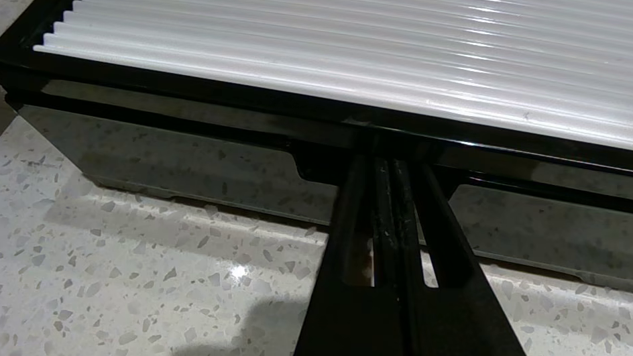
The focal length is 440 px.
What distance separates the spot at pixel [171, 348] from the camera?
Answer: approximately 14.5 cm
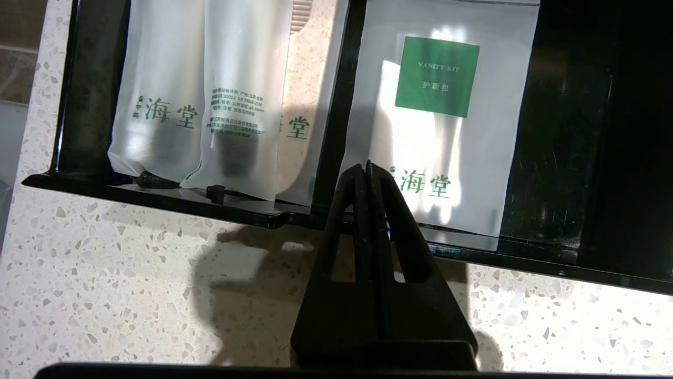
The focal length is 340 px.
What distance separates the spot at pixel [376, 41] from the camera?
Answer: approximately 14.6 cm
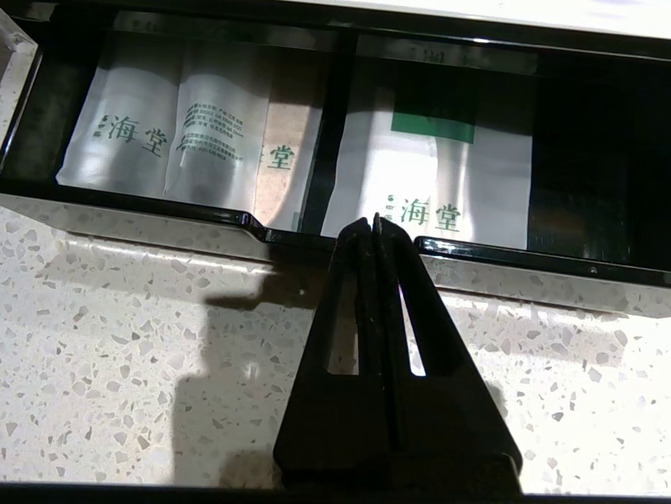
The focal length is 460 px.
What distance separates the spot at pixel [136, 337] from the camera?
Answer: approximately 16.8 cm
